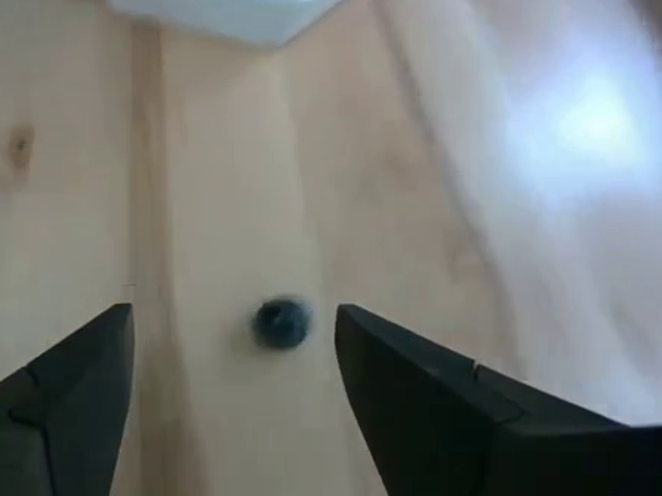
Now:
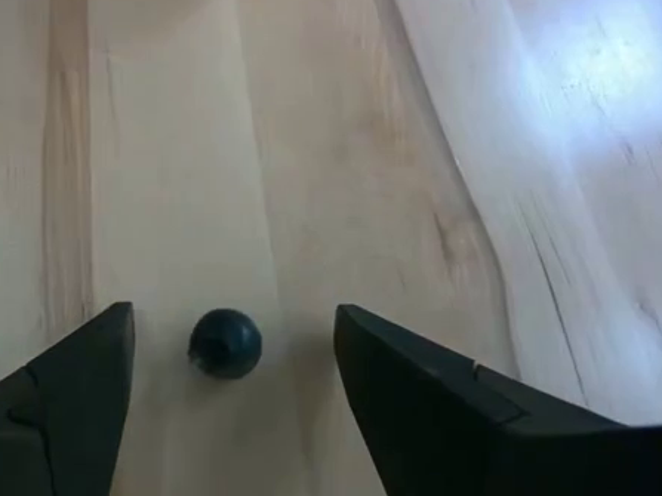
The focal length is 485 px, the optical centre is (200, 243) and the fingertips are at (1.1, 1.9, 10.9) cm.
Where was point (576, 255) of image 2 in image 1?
[562, 273]
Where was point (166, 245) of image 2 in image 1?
[230, 249]
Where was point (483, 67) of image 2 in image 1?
[484, 128]
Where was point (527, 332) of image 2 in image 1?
[524, 329]
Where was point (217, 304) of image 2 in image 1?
[272, 295]
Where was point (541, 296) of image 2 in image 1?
[537, 302]
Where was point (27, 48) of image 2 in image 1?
[115, 97]
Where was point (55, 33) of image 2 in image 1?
[138, 86]
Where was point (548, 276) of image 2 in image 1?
[539, 287]
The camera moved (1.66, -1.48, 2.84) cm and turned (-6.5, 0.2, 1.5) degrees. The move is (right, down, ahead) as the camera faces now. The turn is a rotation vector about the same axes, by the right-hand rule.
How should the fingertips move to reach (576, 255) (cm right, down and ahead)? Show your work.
Match in image 1: (562, 273)
Lens distortion: small
Corrected for the turn = (562, 273) rotated by (6.5, -0.2, -1.5) degrees = (560, 208)
Parallax in y = 208 - 255 = -47 px
Pixels from centre = 208 - 243 = -35 px
Depth = (focal length * move down - pixels from centre * move ahead) / parallax = (485 * (-1.48) - (-35) * 2.84) / (-47) = (-717.8 - (-99.4)) / (-47) = -618.4 / (-47) = 13.2 cm
Right of the camera: about 10.4 cm
Down from the camera: about 0.3 cm
Offset = (right, down, depth) - fingertips = (10.4, 0.3, 13.2) - (1.1, 1.9, 10.9) = (9.3, -1.6, 2.3) cm
Between the fingers? no
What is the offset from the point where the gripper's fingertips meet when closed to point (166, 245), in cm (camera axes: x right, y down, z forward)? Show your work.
Match in image 1: (230, 249)
Lens distortion: small
Corrected for the turn = (230, 249) rotated by (6.5, -0.2, -1.5) degrees = (228, 193)
Parallax in x = 228 - 166 = 62 px
Pixels from centre = 228 - 200 = 28 px
Depth = (focal length * move right - pixels from centre * move ahead) / parallax = (485 * 1.66 - 28 * 2.84) / 62 = (805.1 - 79.52) / 62 = 725.58 / 62 = 11.7 cm
Right of the camera = (x - centre x) * depth / focal length = (166 - 200) * 11.7 / 485 = -0.8 cm
Down from the camera = (y - centre y) * depth / focal length = (245 - 243) * 11.7 / 485 = 0.0 cm
Offset = (right, down, depth) - fingertips = (-0.8, 0.0, 11.7) - (1.1, 1.9, 10.9) = (-1.9, -1.9, 0.8) cm
Between the fingers? maybe
